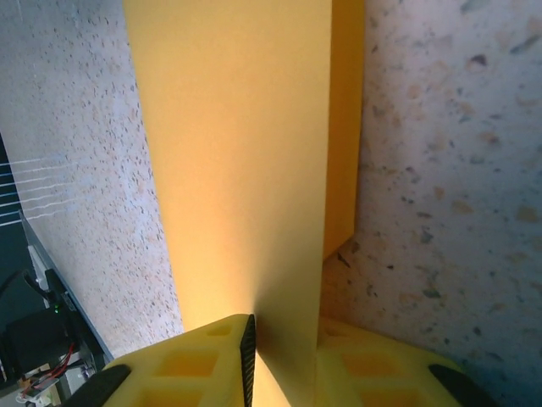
What is the two-direction offset between the gripper axis and the paper @ (238, 170) in centimeters?
left: 1.0; up: 4.2
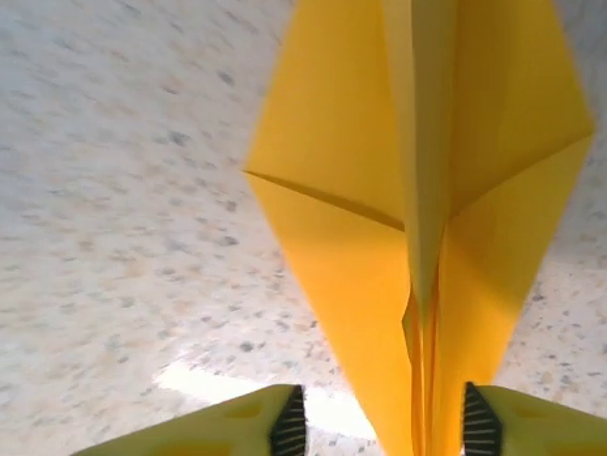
What is the two-direction offset between the gripper axis and the plane @ (415, 163) in centimeters?
right: 0.8; up: 2.7
